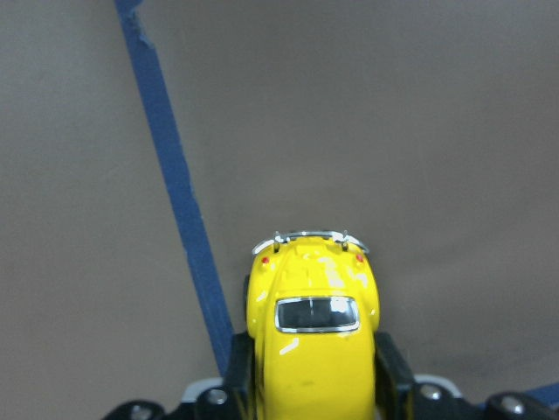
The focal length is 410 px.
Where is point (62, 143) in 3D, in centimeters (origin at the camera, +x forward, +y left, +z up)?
(15.5, 8.4, 2.5)

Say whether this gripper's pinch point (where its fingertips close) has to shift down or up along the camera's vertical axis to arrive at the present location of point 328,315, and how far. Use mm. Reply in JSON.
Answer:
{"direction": "up", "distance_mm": 23}

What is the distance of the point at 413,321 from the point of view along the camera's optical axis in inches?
6.49

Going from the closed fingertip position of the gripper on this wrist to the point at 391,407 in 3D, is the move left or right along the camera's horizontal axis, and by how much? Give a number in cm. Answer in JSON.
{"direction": "right", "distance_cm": 2.3}

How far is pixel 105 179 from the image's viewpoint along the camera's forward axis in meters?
0.157

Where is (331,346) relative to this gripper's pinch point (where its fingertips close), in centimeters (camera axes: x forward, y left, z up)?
(-2.9, -0.4, 1.4)

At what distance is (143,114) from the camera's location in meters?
0.155

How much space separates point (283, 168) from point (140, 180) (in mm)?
56

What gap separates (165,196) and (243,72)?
0.056 meters

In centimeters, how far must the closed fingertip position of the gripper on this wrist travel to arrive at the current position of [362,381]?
3.3

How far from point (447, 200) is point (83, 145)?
143 millimetres

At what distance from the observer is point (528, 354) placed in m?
0.167

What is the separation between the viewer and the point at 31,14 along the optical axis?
5.91 inches

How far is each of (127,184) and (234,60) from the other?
62 mm

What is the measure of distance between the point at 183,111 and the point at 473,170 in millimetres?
115

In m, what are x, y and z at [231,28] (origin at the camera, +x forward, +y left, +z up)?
(0.152, 0.019, 0.068)

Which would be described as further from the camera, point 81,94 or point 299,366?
point 81,94

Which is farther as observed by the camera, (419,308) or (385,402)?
(419,308)

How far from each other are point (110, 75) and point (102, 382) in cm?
12.2

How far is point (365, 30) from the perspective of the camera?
15.3cm

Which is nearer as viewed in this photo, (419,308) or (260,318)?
(260,318)

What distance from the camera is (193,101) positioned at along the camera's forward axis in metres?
0.154

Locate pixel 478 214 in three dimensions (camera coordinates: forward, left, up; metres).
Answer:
(0.161, -0.078, -0.002)

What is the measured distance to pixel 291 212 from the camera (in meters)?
0.159

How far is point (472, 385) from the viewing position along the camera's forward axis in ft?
0.552
